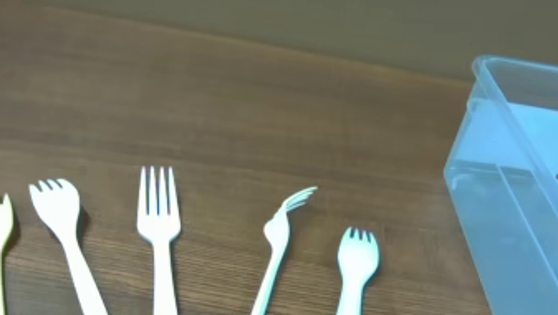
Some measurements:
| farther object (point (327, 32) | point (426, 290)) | point (327, 32) |
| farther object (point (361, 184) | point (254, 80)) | point (254, 80) |
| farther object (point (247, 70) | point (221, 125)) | point (247, 70) |
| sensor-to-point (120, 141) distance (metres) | 0.413 |
